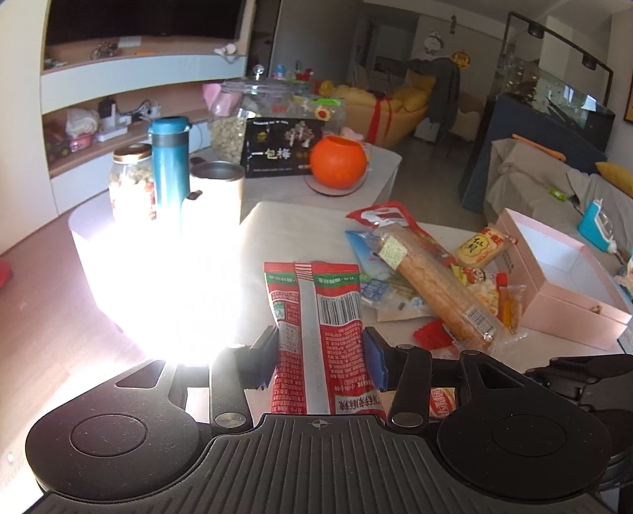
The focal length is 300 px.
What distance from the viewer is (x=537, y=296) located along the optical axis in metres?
0.265

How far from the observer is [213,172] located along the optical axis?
1.441 ft

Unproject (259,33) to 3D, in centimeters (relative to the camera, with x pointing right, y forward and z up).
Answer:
(-51.8, 210.5, 200.8)

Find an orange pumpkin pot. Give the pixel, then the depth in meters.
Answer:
(338, 164), 0.734 meters

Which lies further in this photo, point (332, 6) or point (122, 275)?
point (332, 6)

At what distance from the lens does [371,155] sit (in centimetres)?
116.8

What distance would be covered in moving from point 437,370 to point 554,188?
200.0 cm

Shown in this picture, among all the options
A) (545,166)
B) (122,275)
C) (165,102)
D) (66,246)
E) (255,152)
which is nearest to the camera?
(122,275)

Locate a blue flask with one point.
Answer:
(170, 169)

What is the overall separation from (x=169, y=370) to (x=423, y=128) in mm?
4455

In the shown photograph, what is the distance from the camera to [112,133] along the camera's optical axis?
1413 mm

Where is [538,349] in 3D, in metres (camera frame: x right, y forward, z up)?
(0.249, 0.256, -0.104)

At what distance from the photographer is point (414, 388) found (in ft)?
0.241

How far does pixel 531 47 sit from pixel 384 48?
325.9 centimetres

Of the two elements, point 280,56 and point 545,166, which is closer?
point 545,166

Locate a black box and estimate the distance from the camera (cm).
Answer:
(282, 153), 78.8 cm

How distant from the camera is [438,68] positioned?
156.5cm

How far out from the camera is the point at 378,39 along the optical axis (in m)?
4.794

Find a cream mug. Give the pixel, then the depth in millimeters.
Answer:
(216,193), 421 millimeters

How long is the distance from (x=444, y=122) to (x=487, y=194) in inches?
22.89

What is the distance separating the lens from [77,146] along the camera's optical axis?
1191 mm
